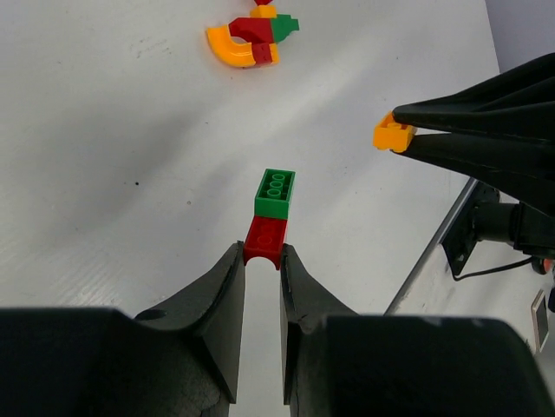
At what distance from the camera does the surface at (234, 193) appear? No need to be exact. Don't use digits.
Twenty-nine centimetres.
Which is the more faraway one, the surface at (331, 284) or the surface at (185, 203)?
The surface at (331, 284).
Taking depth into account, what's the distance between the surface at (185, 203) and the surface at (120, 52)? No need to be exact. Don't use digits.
Eleven centimetres.
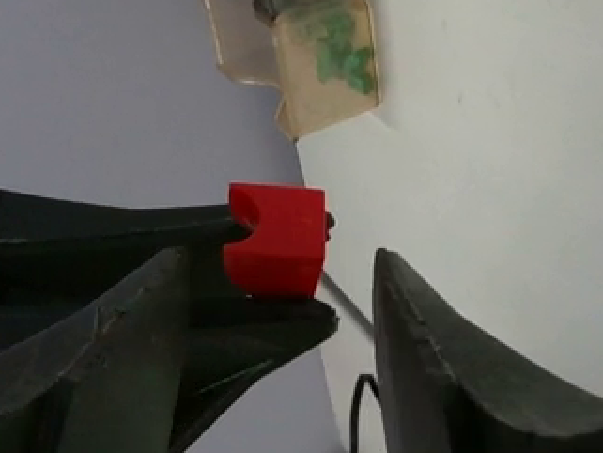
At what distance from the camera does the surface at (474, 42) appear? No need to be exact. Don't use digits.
Thirty-five centimetres.
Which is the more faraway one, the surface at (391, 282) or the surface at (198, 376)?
The surface at (198, 376).
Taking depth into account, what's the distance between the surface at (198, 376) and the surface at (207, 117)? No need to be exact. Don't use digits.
Fifty-five centimetres.
